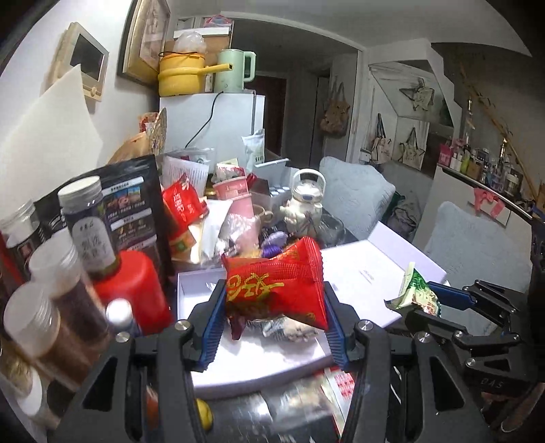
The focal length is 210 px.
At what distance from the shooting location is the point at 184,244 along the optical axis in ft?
1.216

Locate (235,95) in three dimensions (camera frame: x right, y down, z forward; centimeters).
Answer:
(-16.7, -63.5, 83.0)

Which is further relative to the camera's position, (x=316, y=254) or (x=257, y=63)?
(x=257, y=63)

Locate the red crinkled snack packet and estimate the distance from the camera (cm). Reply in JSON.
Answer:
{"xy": [276, 284], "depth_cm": 9.4}

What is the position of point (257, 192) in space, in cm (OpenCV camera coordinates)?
(-4.2, -11.5, 62.0)

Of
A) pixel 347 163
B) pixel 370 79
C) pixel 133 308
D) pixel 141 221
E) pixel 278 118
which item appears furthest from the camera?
pixel 278 118

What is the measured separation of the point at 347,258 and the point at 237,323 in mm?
369

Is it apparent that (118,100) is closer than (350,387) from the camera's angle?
No

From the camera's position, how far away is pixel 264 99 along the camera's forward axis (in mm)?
880

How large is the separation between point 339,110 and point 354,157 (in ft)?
1.947

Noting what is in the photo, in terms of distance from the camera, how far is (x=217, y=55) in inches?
29.49

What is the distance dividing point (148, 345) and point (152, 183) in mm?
305

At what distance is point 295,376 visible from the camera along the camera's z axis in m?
0.250

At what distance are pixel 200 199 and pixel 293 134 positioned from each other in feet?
11.195

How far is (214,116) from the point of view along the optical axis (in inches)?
33.38

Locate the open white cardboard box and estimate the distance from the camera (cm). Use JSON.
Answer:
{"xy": [190, 284], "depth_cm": 37.8}

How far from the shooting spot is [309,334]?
27.9 cm

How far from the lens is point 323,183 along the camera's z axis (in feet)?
1.868

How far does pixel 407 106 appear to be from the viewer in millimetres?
1741
